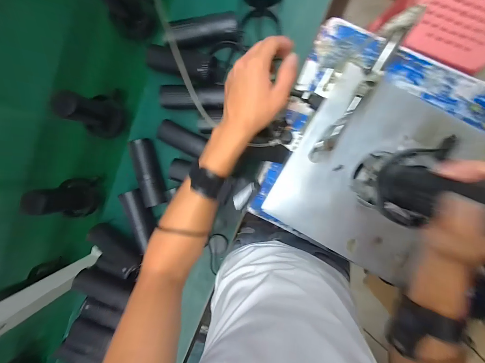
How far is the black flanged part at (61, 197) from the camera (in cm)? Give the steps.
Endpoints: (21, 198), (103, 198)
True size ≈ 18.4 cm
Apparent size = 103 - 21 = 82 px
Focal length ≈ 230 px
Depth = focal length * true size / apparent size = 230 * 18.4 / 82 = 51.6 cm
